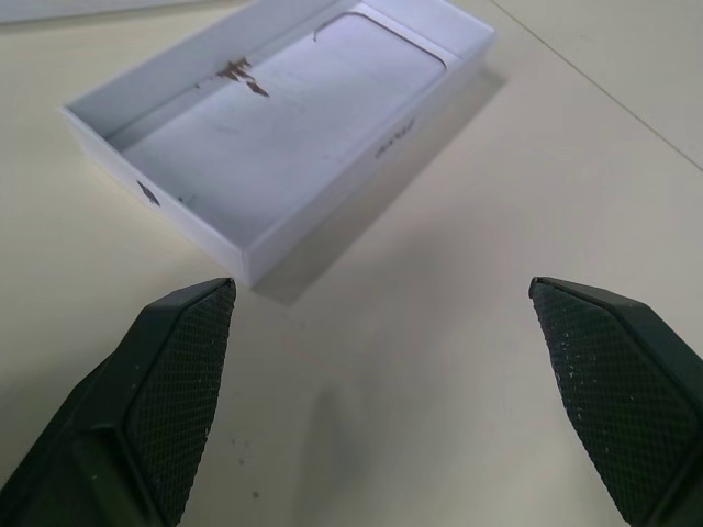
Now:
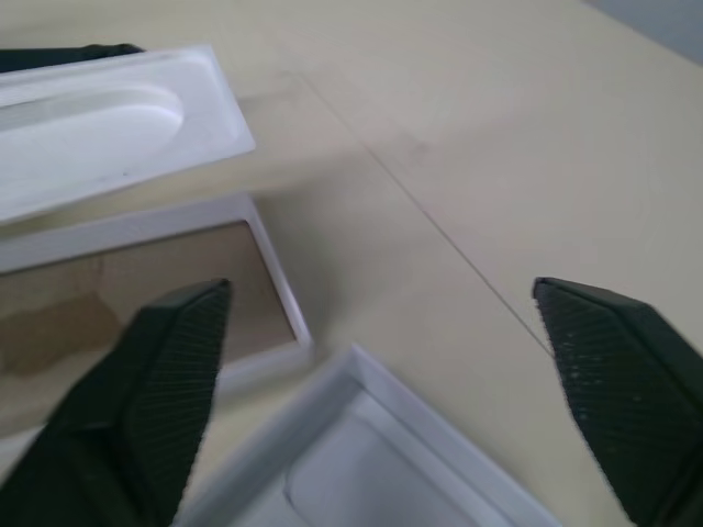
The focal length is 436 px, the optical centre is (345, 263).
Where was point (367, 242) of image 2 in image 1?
out of view
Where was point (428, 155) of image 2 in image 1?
out of view
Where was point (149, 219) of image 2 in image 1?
out of view
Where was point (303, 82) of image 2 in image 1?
out of view
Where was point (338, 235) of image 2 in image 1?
out of view
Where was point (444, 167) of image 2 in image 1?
out of view
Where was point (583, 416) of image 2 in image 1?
on the gripper
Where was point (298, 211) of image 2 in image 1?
out of view
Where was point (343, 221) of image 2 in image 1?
out of view
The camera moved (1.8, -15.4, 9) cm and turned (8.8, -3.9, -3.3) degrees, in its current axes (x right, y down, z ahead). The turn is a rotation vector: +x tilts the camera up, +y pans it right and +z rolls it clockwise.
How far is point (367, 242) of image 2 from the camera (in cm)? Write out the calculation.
Match in image 1: out of view, so can't triangulate
Depth by eye ≈ 25.8 cm
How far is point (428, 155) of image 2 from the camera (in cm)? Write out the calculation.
Match in image 1: out of view, so can't triangulate
Depth by eye ≈ 31.7 cm
